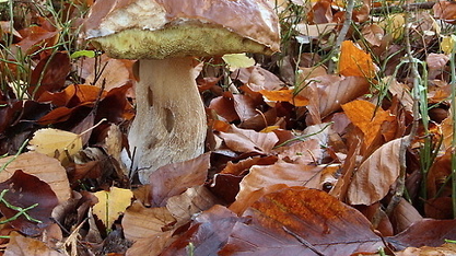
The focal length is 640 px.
### Could you tell me the width of the mushroom stem?
(A) 53 millimetres
(B) 104 millimetres
A

### For this photo, is the brown beech leaf at pixel (299, 232) or the mushroom at pixel (172, 50) closer to the camera?
(A) the brown beech leaf
(B) the mushroom
A

### Depth estimate for the mushroom stem, please.
(A) 343 millimetres
(B) 494 millimetres
B

### What length does the mushroom stem have?
(A) 56 millimetres
(B) 97 millimetres
B

